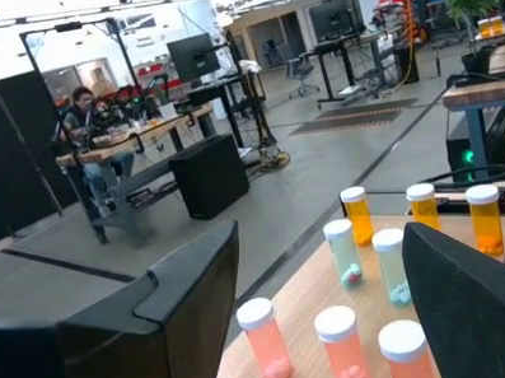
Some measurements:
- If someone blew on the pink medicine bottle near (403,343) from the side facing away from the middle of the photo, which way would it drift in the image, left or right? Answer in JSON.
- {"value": "left"}
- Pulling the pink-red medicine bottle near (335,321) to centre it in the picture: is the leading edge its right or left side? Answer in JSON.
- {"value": "left"}
